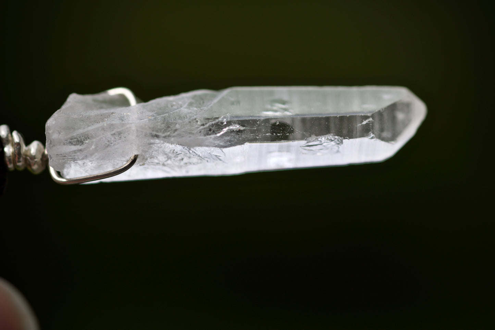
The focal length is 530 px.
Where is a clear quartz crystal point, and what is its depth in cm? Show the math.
Pixel: (230, 131)
Edge pixels: (49, 139), (423, 119)
Apparent size = √((423 − 49)² + (139 − 119)²) = 375 px
Physical size ≈ 3.3 cm
Depth = focal length × physical size / apparent size = 530 × 3.3 / 375 = 4.7 cm
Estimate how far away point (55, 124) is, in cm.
4.4
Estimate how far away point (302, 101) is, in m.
0.047
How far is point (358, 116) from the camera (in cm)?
4.7
